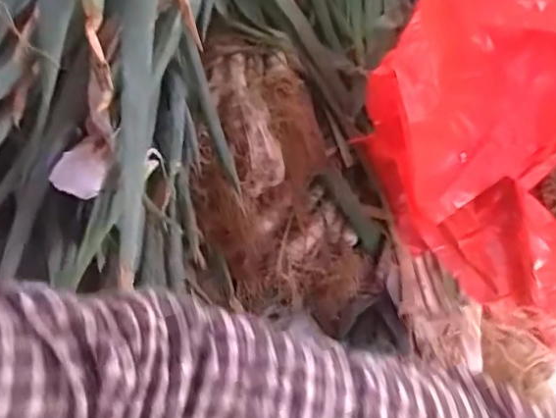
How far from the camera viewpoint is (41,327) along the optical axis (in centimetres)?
18.0

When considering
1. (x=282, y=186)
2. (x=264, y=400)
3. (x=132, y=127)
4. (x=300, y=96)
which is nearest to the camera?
(x=264, y=400)

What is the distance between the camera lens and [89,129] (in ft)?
1.640

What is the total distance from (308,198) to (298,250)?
74 millimetres

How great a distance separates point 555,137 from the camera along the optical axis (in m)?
0.633

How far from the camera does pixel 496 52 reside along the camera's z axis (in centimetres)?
70.7

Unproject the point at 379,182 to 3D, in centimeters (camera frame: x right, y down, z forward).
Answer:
(13.6, -3.5, 73.9)

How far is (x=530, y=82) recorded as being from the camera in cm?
69.8

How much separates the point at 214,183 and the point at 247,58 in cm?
16.6

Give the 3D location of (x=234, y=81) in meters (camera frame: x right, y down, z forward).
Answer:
(-0.047, -0.142, 0.629)

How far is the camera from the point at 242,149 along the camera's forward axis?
1.988ft

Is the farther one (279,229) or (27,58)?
(279,229)

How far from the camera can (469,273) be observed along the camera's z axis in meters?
0.670

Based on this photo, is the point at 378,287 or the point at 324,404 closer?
the point at 324,404

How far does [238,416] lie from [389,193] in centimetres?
56.6

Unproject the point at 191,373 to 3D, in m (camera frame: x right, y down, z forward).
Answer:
(-0.028, 0.054, 0.196)

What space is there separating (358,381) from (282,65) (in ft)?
1.579

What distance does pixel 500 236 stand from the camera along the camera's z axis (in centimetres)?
68.6

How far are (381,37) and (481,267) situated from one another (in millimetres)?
326

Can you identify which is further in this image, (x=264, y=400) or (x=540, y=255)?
(x=540, y=255)

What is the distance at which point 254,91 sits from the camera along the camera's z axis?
0.632 m

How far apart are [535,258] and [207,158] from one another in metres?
0.396

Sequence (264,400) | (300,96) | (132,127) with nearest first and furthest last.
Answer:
(264,400) → (132,127) → (300,96)
